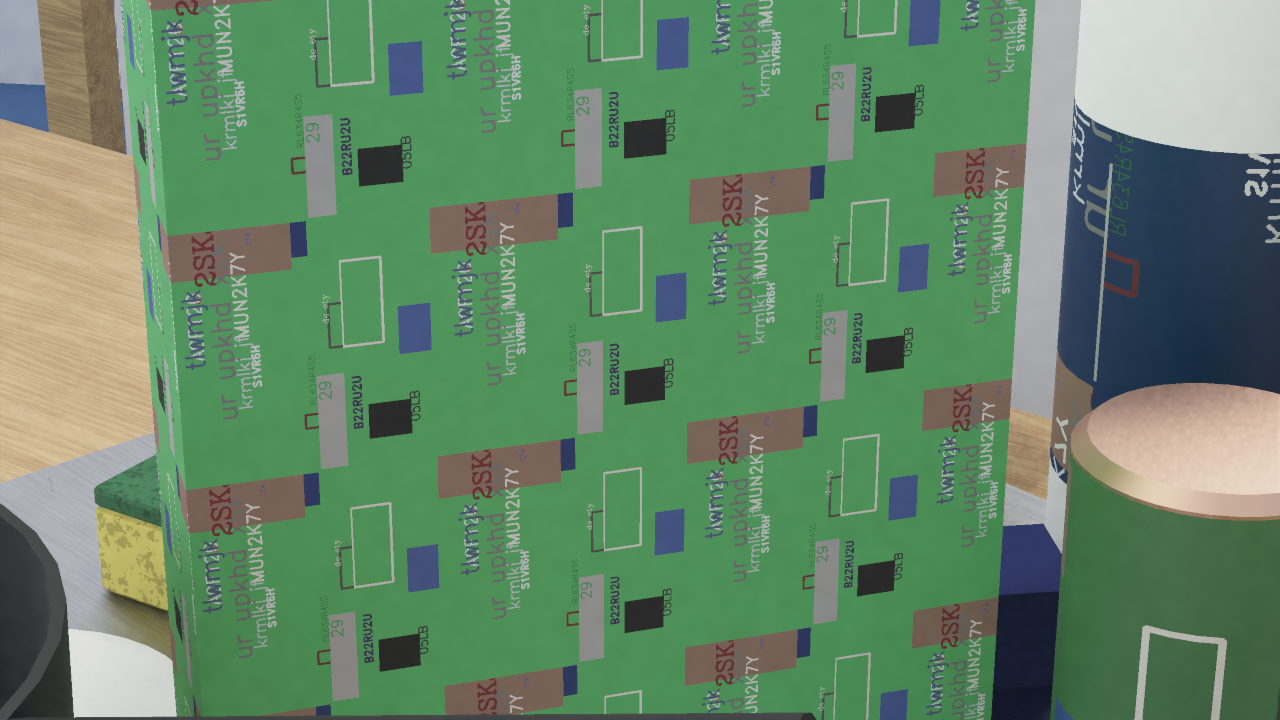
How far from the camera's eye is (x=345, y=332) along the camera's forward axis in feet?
1.995

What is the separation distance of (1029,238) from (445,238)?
0.622 m

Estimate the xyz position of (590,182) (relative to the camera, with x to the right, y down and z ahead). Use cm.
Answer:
(-1.1, -4.1, 61.3)

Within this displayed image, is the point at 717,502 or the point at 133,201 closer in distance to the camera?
the point at 717,502

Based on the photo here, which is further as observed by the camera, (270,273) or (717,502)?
(717,502)

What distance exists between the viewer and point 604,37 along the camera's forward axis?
600 mm

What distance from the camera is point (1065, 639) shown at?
684 mm

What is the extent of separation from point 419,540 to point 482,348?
1.98 inches

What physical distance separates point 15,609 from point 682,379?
166mm

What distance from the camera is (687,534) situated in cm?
65.7

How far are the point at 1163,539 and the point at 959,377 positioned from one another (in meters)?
0.064

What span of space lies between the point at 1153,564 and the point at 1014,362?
57.0 cm

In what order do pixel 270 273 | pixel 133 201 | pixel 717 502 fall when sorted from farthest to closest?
pixel 133 201 → pixel 717 502 → pixel 270 273

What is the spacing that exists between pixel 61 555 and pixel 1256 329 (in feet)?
1.233

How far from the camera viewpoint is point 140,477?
81.7 centimetres

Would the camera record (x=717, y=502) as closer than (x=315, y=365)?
No

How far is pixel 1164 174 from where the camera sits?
0.741m

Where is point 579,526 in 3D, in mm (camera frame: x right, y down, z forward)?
(-15, 40, 647)

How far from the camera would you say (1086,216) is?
2.521 ft

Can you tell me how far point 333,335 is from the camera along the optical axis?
0.608 meters

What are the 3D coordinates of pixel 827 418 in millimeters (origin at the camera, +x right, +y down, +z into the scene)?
(46, 14, 657)

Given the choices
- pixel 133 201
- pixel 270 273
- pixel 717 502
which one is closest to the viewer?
pixel 270 273

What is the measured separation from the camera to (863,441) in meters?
0.663
